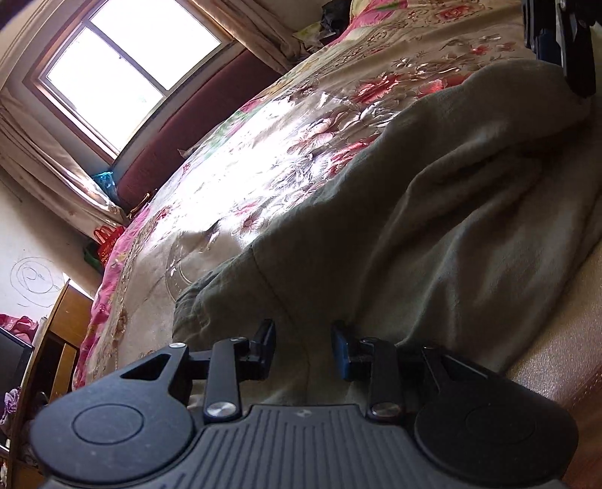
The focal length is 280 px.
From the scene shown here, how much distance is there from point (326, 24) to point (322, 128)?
4.864 ft

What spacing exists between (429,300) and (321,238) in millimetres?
70

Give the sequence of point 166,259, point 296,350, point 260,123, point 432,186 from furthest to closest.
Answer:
point 260,123
point 166,259
point 296,350
point 432,186

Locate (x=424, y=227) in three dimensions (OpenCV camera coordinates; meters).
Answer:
(0.058, -0.016, 0.124)

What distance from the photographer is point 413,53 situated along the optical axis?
1.182 feet

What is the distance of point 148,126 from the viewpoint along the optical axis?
1.789 metres

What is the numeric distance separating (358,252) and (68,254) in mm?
2518

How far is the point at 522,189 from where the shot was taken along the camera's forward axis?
10.7 cm

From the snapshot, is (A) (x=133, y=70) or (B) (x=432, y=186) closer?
(B) (x=432, y=186)

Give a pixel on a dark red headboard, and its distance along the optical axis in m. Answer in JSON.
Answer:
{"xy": [195, 127], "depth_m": 1.798}

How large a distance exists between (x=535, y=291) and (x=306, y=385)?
0.121 m

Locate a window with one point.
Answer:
(124, 64)

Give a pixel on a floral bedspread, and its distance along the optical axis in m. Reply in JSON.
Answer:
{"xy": [263, 150], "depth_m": 0.467}

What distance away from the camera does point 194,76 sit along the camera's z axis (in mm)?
1723

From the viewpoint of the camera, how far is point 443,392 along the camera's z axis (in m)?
0.061

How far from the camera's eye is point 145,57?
1.567m

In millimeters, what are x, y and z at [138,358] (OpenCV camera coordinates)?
(-203, 121, 288)

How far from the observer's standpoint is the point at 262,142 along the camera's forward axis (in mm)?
502

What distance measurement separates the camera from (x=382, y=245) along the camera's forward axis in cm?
13.6

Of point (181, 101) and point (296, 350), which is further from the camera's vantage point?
point (181, 101)
